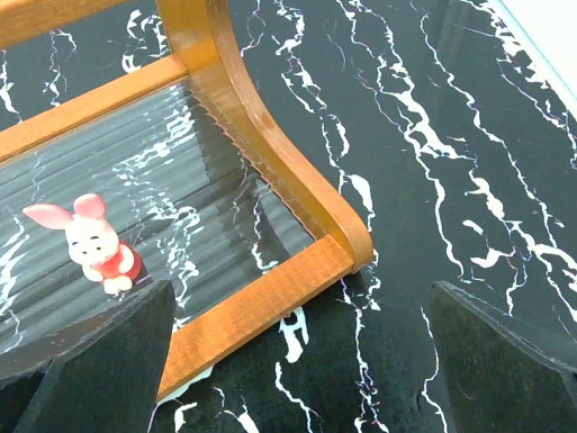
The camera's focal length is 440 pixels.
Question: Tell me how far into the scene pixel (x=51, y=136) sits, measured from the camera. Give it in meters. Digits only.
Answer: 0.27

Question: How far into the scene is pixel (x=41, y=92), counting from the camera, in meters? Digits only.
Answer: 0.31

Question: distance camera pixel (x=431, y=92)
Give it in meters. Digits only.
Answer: 0.29

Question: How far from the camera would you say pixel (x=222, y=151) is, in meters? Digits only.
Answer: 0.27

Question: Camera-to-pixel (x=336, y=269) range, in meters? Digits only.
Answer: 0.20

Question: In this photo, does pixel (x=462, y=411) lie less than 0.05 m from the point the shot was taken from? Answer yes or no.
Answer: No

